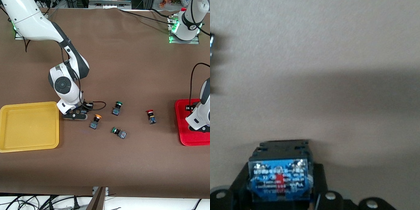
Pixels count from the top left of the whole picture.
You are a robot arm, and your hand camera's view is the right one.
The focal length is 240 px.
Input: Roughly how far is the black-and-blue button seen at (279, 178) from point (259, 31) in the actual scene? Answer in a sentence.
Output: It's about 91 mm.
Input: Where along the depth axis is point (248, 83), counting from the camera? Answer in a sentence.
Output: That's 155 mm.
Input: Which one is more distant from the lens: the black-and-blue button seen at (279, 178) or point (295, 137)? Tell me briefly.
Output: Point (295, 137), by depth.
